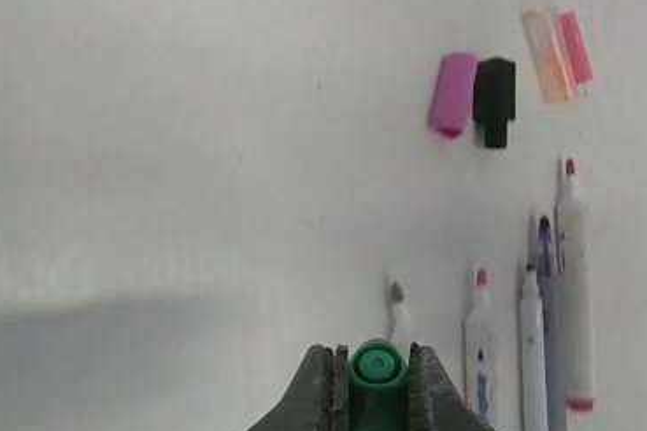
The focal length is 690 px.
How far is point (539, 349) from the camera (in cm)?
28.6
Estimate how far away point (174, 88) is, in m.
0.190
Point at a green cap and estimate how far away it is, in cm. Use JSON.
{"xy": [379, 375], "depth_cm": 13.2}
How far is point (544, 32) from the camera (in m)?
0.286
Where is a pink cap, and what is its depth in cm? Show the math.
Pixel: (449, 113)
Edges: (445, 135), (463, 53)
Apparent span = sqrt((463 - 445)^2 + (135 - 53)^2) = 84 px
Real span ≈ 3.2 cm
Distance = focal length * real span / apparent span = 690 * 3.2 / 84 = 26.3 cm
